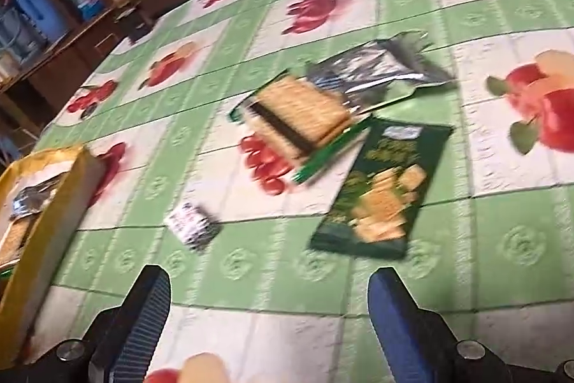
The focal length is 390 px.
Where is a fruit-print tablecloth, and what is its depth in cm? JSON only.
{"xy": [542, 230], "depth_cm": 14.3}
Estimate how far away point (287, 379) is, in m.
0.161
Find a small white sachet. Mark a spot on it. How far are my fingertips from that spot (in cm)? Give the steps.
Where the fingertips would meet: pixel (268, 279), depth ≈ 12.9 cm
Small white sachet: pixel (195, 227), depth ≈ 23.7 cm
Forward = object depth - fingertip depth = 23.7 - 12.9 = 10.8 cm
Right of the fingertips ≈ -4.4 cm
Down from the fingertips ≈ -0.2 cm
Total distance = √(forward² + right² + down²) = √(10.8² + (-4.4)² + (-0.2)²) = 11.7 cm
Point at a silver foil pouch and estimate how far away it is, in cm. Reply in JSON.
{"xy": [373, 71], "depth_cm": 23.8}
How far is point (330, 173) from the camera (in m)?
0.232
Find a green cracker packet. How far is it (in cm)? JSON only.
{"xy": [383, 195], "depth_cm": 19.4}
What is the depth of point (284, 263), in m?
0.206
